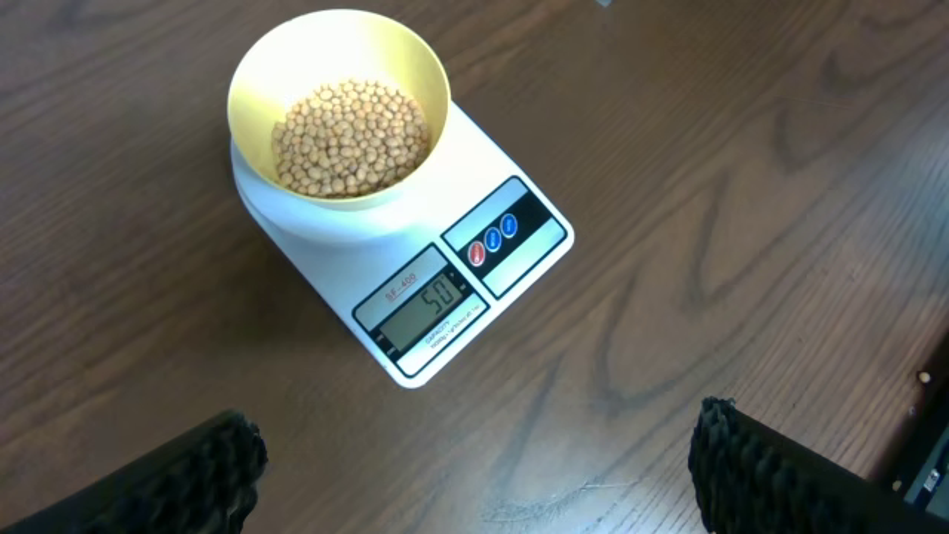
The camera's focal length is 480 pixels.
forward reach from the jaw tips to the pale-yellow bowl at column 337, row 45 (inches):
9.8
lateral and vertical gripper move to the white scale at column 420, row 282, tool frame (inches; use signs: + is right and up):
(-1.4, -2.7)
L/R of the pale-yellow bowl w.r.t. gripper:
left
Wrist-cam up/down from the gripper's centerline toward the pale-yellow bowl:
up
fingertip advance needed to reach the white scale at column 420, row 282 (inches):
7.7
